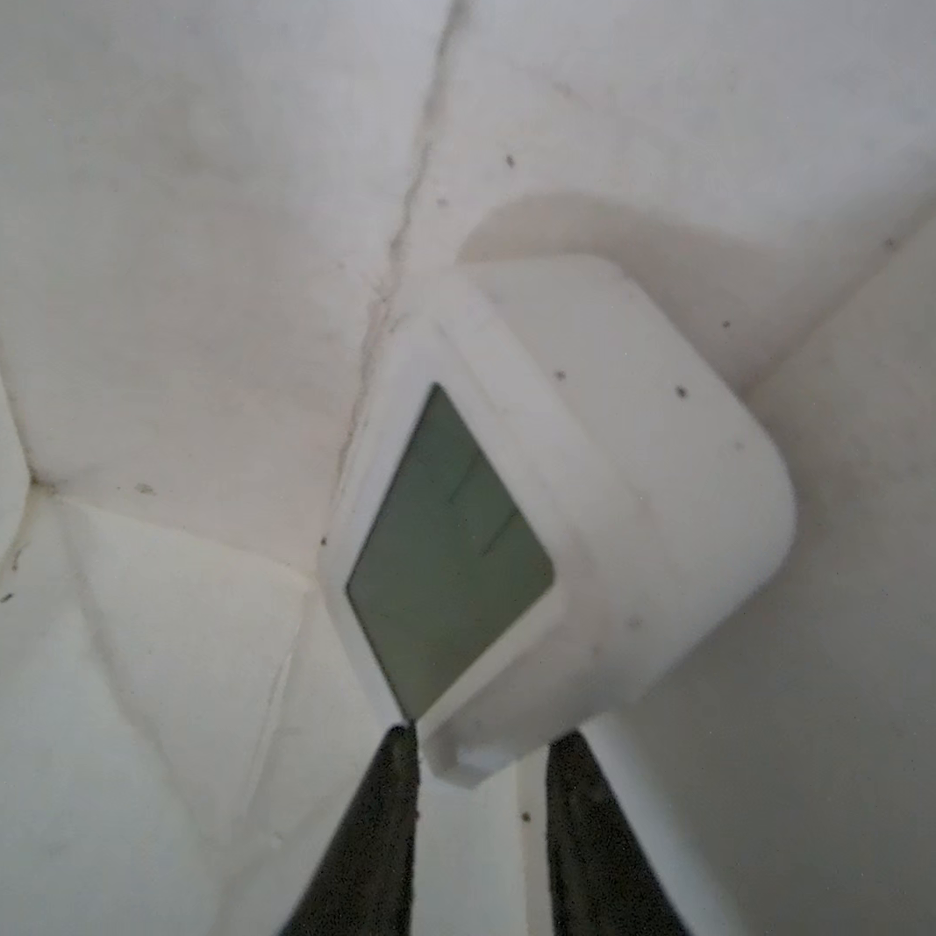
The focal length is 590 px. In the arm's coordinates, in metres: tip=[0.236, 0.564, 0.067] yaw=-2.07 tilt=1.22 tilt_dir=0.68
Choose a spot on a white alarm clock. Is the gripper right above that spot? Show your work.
White alarm clock: at (498, 521)
Spot straight below the gripper: (496, 745)
Gap right in the picture ≈ 0.009 m
Gap up in the picture ≈ 0.037 m
Picture right, in the arm's axes = (cos(yaw), sin(yaw)) = (cos(-2.07), sin(-2.07)) = (-0.479, -0.878)
Picture up, in the arm's axes = (-sin(yaw), cos(yaw)) = (0.878, -0.479)
Move = gap right × picture right + gap up × picture up = 0.009 × (-0.479, -0.878) + 0.037 × (0.878, -0.479) = (0.028, -0.026) m
Target = tip + move = (0.236, 0.564) + (0.028, -0.026) = (0.264, 0.538) m
Length of the move = √(0.028² + (-0.026)²) = 0.038 m
Lined up (within 0.02 m)? 0.038 ≥ 0.02, so no
